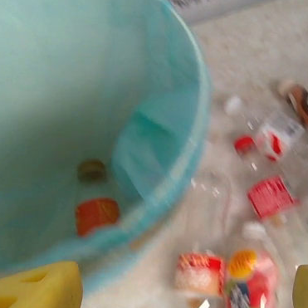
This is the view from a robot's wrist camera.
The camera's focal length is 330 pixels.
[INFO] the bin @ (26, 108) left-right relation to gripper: left
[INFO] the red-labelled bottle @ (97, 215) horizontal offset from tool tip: left 11.4 cm
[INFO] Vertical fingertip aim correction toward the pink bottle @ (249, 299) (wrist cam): down
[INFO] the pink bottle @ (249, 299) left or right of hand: right
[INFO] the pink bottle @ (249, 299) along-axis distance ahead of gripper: 19.6 cm
